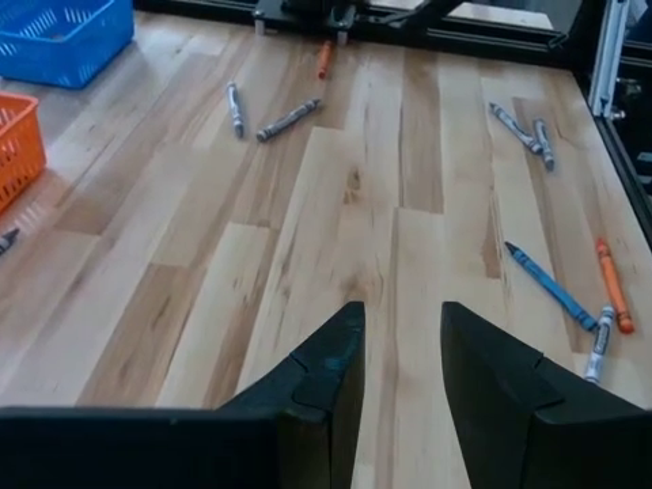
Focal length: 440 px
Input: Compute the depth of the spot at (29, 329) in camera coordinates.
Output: ~29.8 cm
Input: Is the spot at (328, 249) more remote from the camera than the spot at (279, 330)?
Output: Yes
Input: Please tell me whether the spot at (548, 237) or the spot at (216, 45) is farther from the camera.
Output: The spot at (216, 45)
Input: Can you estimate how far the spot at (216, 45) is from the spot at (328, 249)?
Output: ~35.1 cm
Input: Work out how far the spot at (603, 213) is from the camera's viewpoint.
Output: ~38.2 cm
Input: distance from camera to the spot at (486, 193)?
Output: ~39.5 cm
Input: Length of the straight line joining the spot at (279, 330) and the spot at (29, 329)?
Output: ~15.9 cm
